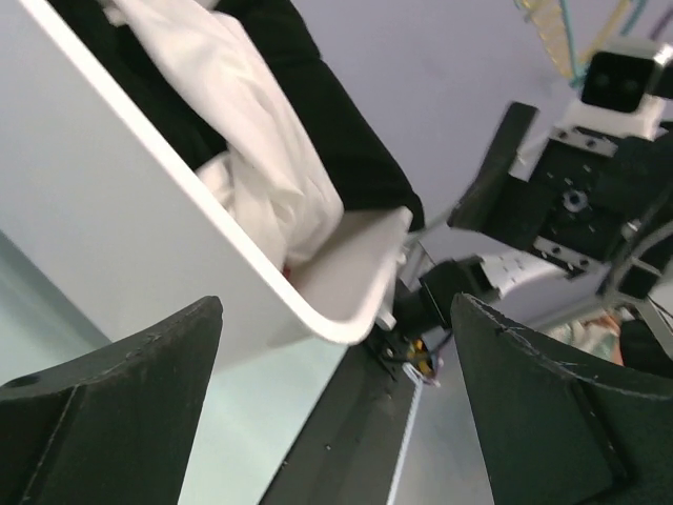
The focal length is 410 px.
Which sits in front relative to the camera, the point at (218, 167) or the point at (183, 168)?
The point at (183, 168)
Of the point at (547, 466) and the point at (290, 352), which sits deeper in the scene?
The point at (290, 352)
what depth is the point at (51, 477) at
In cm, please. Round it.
Approx. 7 cm
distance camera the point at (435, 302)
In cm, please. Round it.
Approx. 53 cm
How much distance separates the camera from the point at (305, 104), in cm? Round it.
Approx. 38 cm
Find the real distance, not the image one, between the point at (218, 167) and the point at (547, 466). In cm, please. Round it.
Approx. 25 cm
